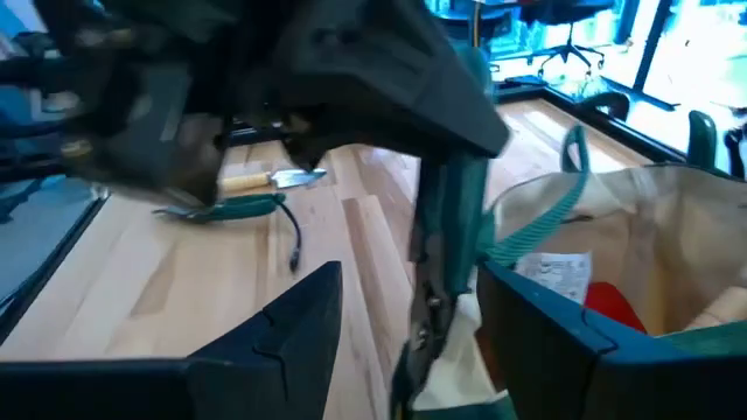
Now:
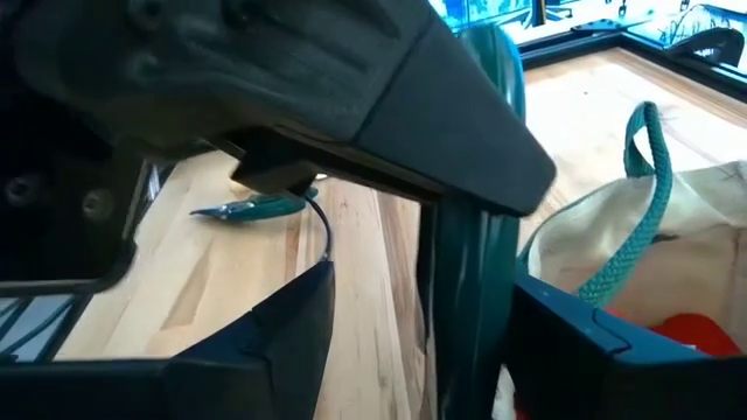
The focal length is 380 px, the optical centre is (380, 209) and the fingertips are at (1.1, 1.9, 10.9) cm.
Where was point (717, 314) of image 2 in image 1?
[618, 282]
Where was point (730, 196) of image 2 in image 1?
[625, 190]
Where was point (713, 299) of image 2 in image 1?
[616, 270]
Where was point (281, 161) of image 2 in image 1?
[340, 128]
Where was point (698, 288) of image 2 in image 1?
[606, 261]
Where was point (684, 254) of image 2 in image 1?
[597, 232]
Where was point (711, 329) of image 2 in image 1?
[616, 296]
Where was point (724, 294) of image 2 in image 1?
[622, 266]
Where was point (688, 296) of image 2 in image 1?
[599, 267]
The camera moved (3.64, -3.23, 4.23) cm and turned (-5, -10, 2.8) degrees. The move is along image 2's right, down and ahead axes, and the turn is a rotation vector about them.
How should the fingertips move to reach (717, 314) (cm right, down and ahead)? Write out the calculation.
In image 1: (618, 282)
Lens distortion: small
With the camera's turn undone = (618, 282) rotated by (5, 10, -2.8) degrees = (722, 241)
Disparity in y = 241 - 314 = -73 px
Pixels from centre = 241 - 209 = 32 px
Depth = (focal length * move down - pixels from centre * move ahead) / disparity = (380 * (-3.23) - 32 * 4.23) / (-73) = (-1227.4 - 135.36) / (-73) = -1362.76 / (-73) = 18.7 cm
Right of the camera: about 16.8 cm
Down from the camera: about 5.2 cm
Offset = (right, down, depth) - fingertips = (16.8, 5.2, 18.7) - (1.1, 1.9, 10.9) = (15.7, 3.3, 7.8) cm
If I closed now, would that point be between the fingertips? no
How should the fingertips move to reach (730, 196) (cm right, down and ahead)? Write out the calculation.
In image 1: (625, 190)
Lens distortion: small
With the camera's turn undone = (625, 190) rotated by (5, 10, -2.8) degrees = (733, 135)
Disparity in y = 135 - 196 = -61 px
Pixels from centre = 135 - 209 = -74 px
Depth = (focal length * move down - pixels from centre * move ahead) / disparity = (380 * (-3.23) - (-74) * 4.23) / (-61) = (-1227.4 - (-313.02)) / (-61) = -914.38 / (-61) = 15.0 cm
Right of the camera: about 14.0 cm
Down from the camera: about -0.5 cm
Offset = (right, down, depth) - fingertips = (14.0, -0.5, 15.0) - (1.1, 1.9, 10.9) = (12.9, -2.4, 4.1) cm
If I closed now, would that point be between the fingertips? no
